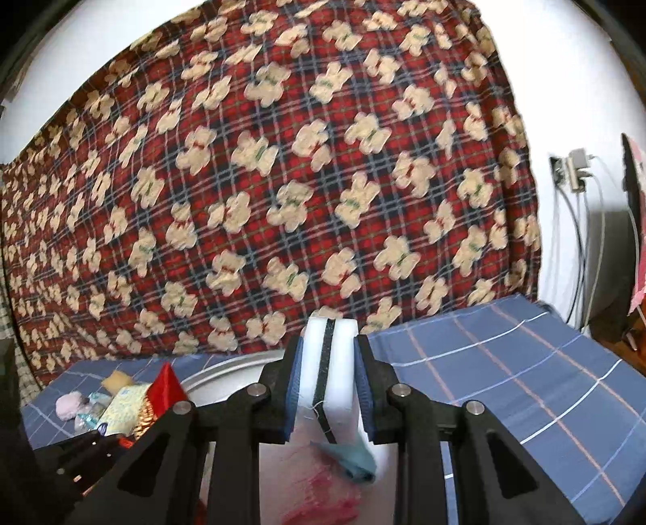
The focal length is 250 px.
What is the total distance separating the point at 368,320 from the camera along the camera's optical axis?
0.434 meters

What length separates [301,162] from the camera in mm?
350

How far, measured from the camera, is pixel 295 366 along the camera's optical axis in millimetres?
96

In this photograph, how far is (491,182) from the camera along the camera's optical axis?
0.369m

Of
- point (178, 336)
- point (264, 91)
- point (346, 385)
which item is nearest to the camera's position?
point (346, 385)

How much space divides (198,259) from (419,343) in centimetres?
38.4

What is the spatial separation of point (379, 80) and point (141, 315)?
62.3 cm

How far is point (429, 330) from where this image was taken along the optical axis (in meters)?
0.389

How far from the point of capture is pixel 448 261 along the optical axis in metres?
0.405

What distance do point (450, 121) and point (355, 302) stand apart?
372mm

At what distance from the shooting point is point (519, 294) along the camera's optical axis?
406mm

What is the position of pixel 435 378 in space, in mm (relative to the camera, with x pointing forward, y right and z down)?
(278, 140, 129)

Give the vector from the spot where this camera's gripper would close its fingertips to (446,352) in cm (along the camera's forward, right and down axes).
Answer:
(19.4, 17.6, 7.2)

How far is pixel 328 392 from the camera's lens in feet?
0.315

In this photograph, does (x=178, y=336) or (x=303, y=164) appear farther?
(x=178, y=336)

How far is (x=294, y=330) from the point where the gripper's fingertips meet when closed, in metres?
0.316

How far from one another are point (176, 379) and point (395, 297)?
367mm

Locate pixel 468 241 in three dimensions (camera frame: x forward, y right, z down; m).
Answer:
(0.397, 0.260, -0.067)

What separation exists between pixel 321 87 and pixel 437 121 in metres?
0.202

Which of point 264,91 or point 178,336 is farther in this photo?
point 178,336

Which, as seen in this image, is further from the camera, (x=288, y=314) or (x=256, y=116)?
(x=288, y=314)

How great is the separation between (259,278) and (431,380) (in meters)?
0.301

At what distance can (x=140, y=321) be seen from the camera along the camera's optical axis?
39.5 centimetres

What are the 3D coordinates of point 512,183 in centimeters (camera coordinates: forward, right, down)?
(34.6, 35.4, -17.9)

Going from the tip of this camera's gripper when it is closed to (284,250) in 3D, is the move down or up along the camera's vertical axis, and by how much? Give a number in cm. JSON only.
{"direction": "up", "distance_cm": 8.1}

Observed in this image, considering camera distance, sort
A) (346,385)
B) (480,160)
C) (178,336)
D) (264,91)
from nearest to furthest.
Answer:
(346,385), (264,91), (480,160), (178,336)

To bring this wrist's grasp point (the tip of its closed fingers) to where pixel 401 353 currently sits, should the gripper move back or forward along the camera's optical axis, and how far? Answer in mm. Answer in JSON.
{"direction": "forward", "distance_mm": 224}
